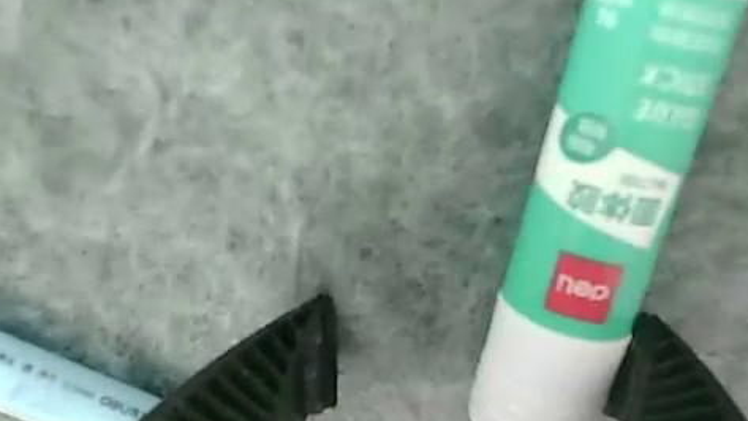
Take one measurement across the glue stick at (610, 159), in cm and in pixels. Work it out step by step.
True size: about 2.0 cm
Opposite edges: (544, 136), (682, 185)
Size in pixels = sqrt((682 - 544)^2 + (185 - 136)^2) = 146 px
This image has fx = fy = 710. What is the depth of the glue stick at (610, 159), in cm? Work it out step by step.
Distance = focal length * true size / size in pixels = 710 * 2.0 / 146 = 9.7 cm
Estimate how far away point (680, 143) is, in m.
0.096
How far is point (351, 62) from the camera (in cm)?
10.8
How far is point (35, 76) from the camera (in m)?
0.108
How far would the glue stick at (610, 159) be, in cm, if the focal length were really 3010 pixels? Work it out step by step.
Distance = focal length * true size / size in pixels = 3010 * 2.0 / 146 = 41.2 cm
